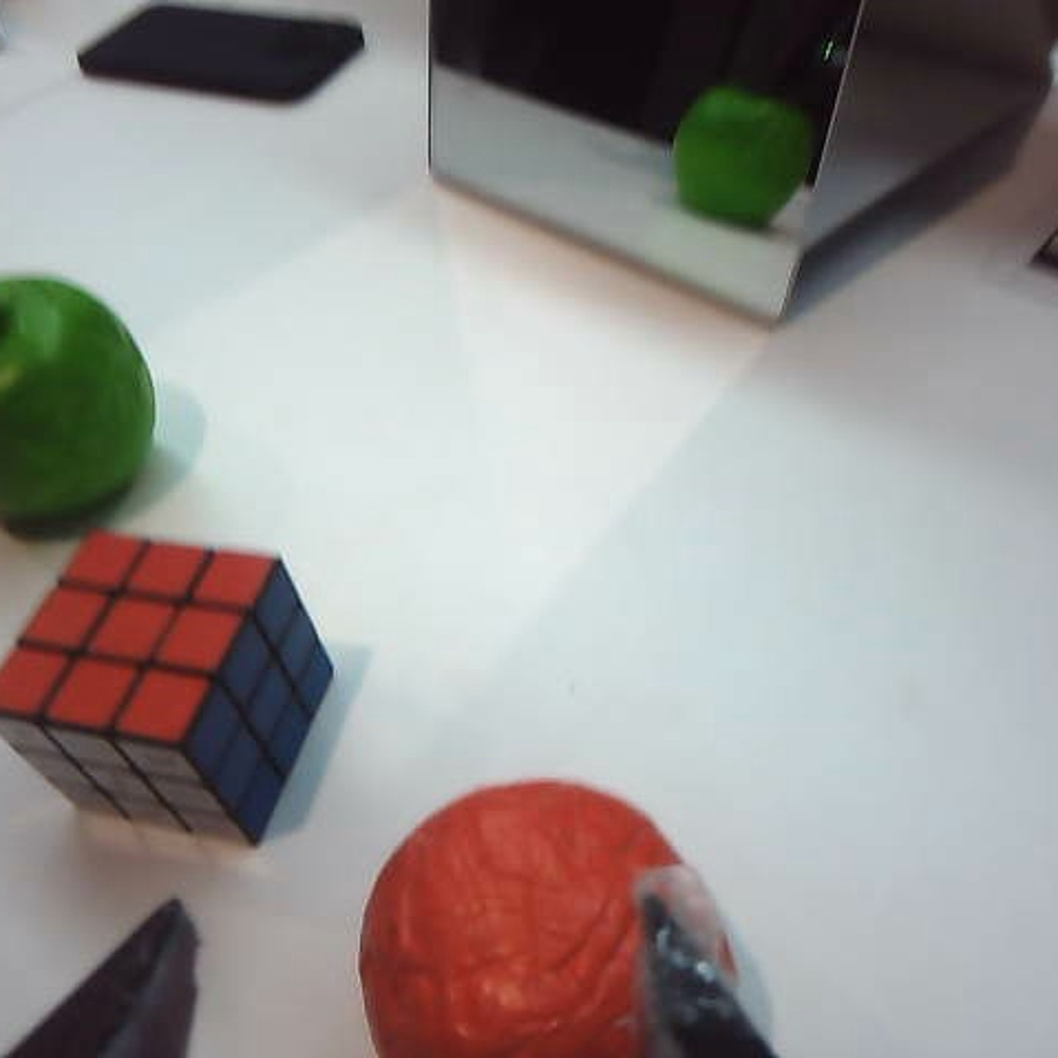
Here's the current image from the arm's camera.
* **nearest pick (the cube, the apple near (20, 394)):** The cube.
* **the cube width, estimated:** 8 cm.
